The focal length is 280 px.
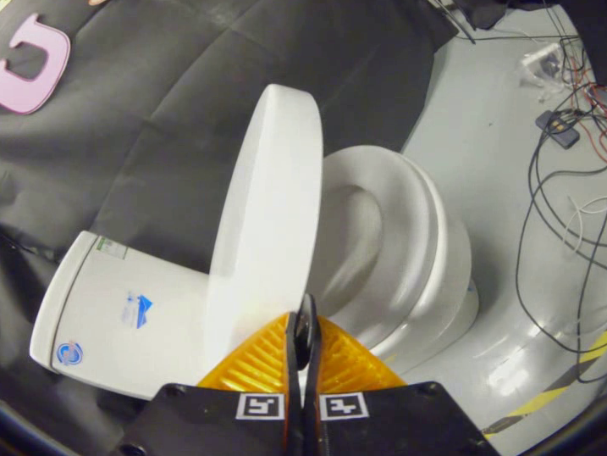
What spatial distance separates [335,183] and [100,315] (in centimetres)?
43.3

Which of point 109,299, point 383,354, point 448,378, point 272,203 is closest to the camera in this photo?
point 272,203

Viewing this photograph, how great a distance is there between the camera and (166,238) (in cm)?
69.5

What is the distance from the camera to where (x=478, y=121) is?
0.667 meters

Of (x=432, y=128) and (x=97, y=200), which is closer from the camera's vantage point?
(x=97, y=200)

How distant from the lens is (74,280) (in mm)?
343

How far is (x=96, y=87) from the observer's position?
1.484 feet

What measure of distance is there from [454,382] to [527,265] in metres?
0.329

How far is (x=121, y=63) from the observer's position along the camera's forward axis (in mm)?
448

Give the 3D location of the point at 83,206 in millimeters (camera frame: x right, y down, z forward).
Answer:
(-591, -54, 572)

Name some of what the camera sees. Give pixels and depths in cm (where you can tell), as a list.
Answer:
- seat (402, 233): 23.6 cm
- yellow-and-black hazard tape strip (604, 336)
- toilet lid (262, 225): 13.2 cm

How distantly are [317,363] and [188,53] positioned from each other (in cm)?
72.8

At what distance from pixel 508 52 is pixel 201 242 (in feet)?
4.412

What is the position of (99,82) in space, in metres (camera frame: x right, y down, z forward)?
(-0.508, -0.397, 0.449)

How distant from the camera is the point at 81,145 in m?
0.507

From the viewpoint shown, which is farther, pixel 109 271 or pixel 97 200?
pixel 97 200

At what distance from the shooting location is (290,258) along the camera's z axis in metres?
0.133

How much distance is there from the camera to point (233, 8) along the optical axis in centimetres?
46.7
